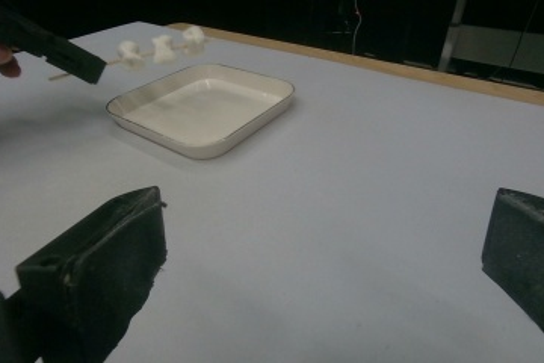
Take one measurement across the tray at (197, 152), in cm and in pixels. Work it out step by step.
Actual size: about 15.6 cm
Edge pixels: (142, 135), (280, 80)
Apparent size = sqrt((280 - 142)^2 + (135 - 80)^2) = 149 px
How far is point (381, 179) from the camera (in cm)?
25.6
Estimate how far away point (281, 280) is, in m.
0.189
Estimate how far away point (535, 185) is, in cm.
24.8
